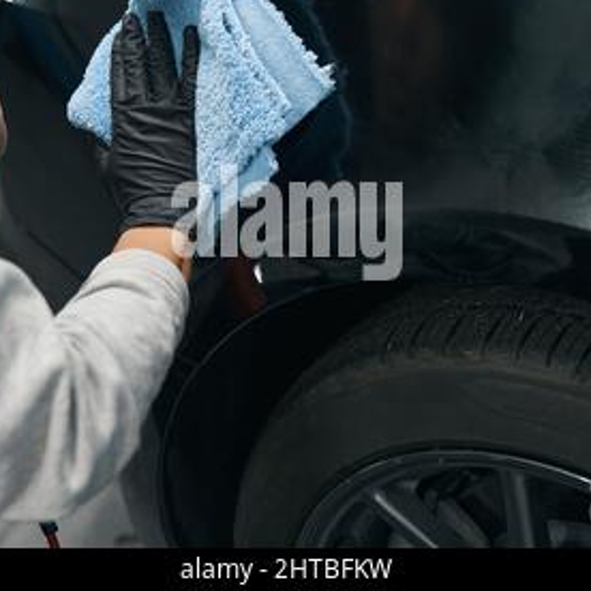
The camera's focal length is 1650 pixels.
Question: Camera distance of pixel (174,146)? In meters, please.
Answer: roughly 1.441 meters

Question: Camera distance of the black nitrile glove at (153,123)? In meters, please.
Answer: roughly 1.444 meters

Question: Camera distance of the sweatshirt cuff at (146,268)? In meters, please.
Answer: roughly 1.352 meters

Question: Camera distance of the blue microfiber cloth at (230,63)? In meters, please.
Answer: roughly 1.397 meters

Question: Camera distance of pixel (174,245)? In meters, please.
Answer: roughly 1.410 meters

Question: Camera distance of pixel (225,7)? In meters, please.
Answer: roughly 1.397 meters

